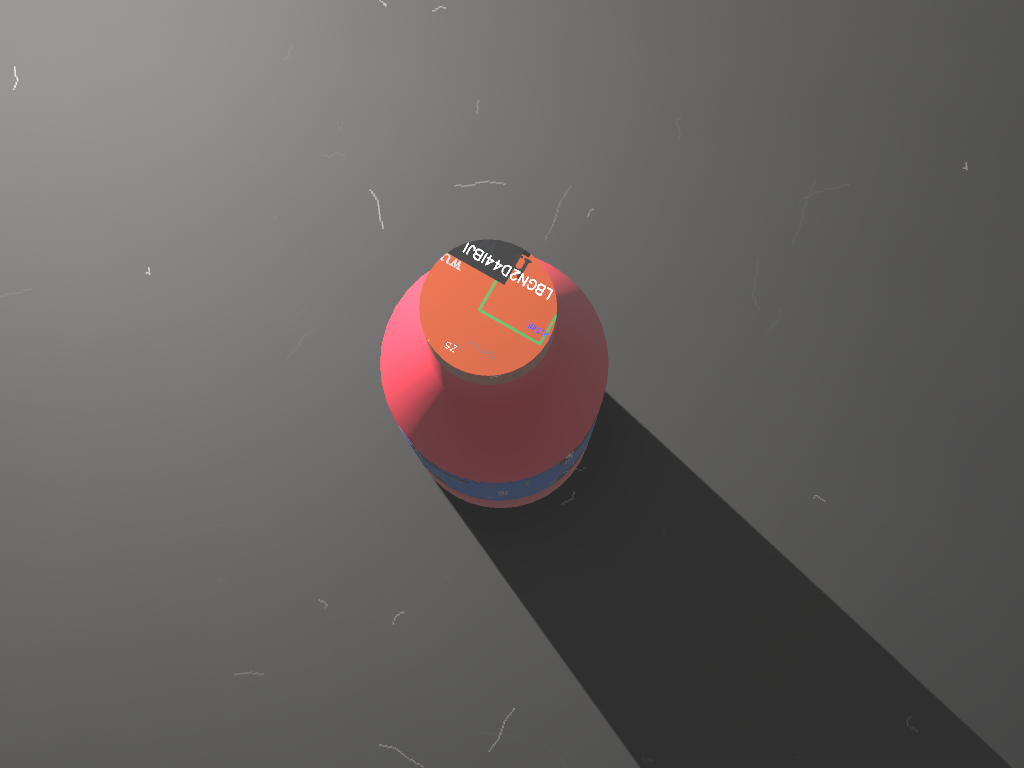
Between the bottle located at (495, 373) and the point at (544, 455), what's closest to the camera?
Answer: The bottle located at (495, 373)
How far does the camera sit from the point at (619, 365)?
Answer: 674mm
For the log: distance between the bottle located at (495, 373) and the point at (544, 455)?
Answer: 89mm
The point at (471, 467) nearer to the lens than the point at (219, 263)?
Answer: Yes
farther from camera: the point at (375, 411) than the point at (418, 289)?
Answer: Yes
